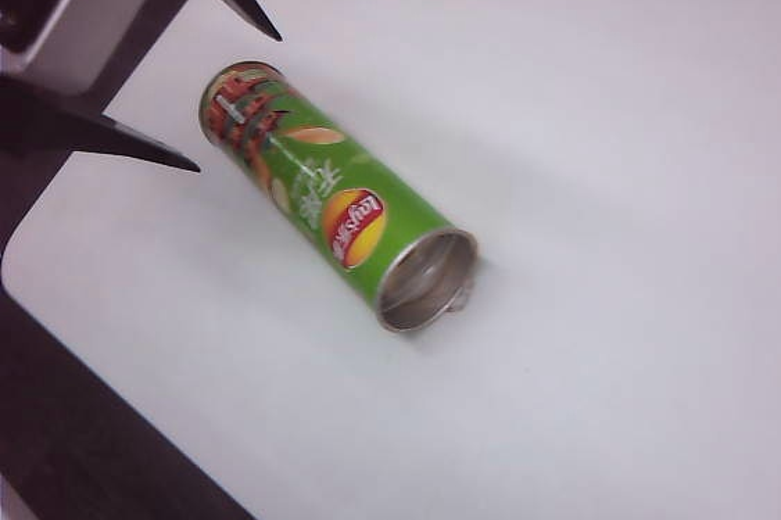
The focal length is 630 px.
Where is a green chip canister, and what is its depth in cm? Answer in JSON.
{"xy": [380, 235], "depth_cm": 32.1}
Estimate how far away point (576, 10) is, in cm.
42.4
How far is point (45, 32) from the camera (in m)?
0.21
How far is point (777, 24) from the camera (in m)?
0.37
